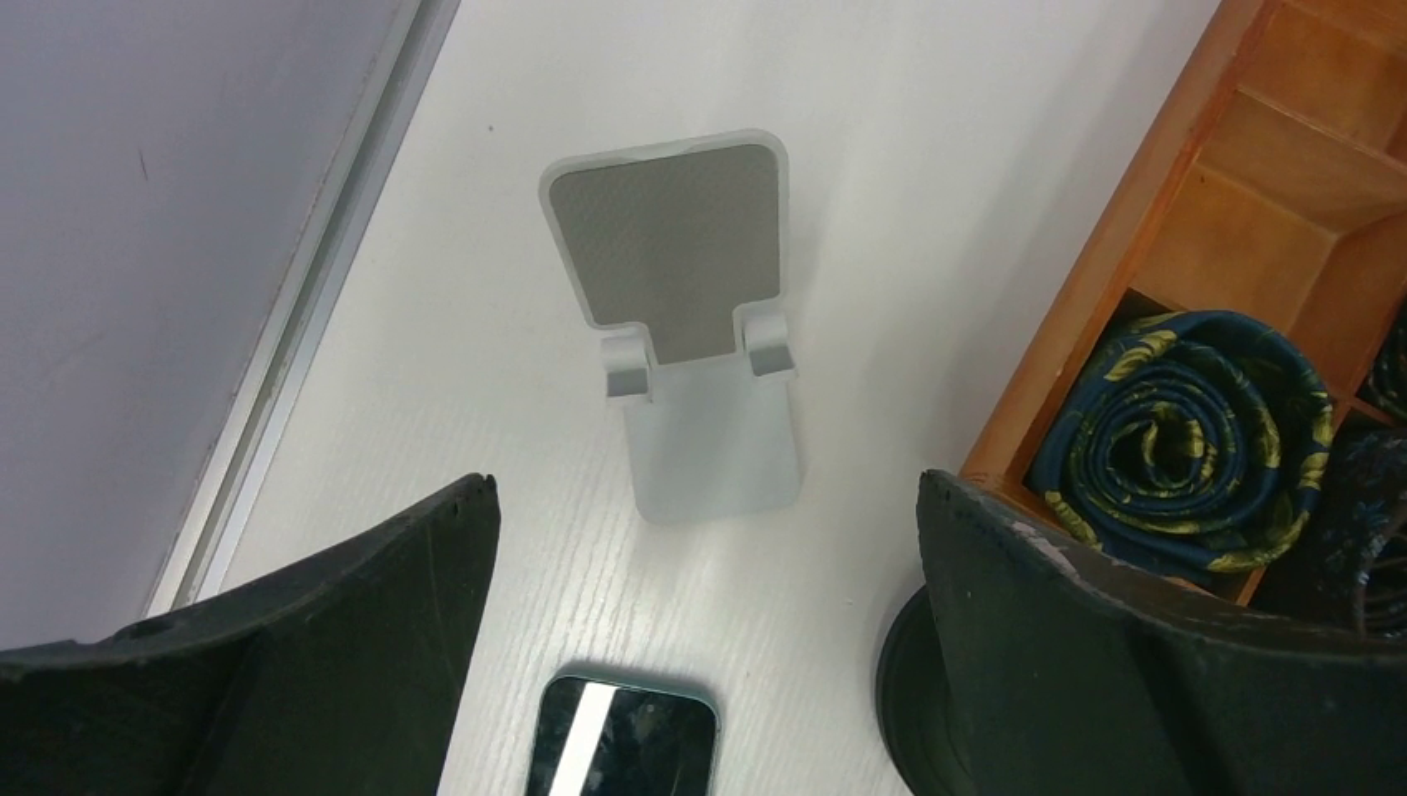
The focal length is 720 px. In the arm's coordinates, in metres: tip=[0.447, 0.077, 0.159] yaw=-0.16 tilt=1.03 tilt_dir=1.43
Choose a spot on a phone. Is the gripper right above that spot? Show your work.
Phone: pixel (628, 737)
Where the gripper would land: (722, 497)
Gap right in the image ≈ -0.038 m
Gap up in the image ≈ -0.091 m
Image right, in the arm's axes = (cos(yaw), sin(yaw)) = (cos(-0.16), sin(-0.16)) = (0.987, -0.159)
Image up, in the arm's axes = (-sin(yaw), cos(yaw)) = (0.159, 0.987)
Move = gap right × image right + gap up × image up = -0.038 × (0.987, -0.159) + (-0.091) × (0.159, 0.987) = (-0.052, -0.084) m
Goal = tip + move = (0.447, 0.077) + (-0.052, -0.084) = (0.395, -0.007) m
Distance to move = √((-0.052)² + (-0.084)²) = 0.099 m
Lined up (within 0.02 m)? 0.099 ≥ 0.02, so no
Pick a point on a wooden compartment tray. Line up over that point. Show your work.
Wooden compartment tray: pixel (1253, 223)
Where the gripper would land: (722, 497)
Gap right in the image ≈ 0.220 m
Gap up in the image ≈ 0.110 m
Image right, in the arm's axes = (cos(yaw), sin(yaw)) = (cos(-0.16), sin(-0.16)) = (0.987, -0.159)
Image up, in the arm's axes = (-sin(yaw), cos(yaw)) = (0.159, 0.987)
Move = gap right × image right + gap up × image up = 0.220 × (0.987, -0.159) + 0.110 × (0.159, 0.987) = (0.235, 0.074) m
Goal = tip + move = (0.447, 0.077) + (0.235, 0.074) = (0.682, 0.151) m
Distance to move = √(0.235² + 0.074²) = 0.246 m
Lined up before the move (within 0.02 m)? 0.246 ≥ 0.02, so no
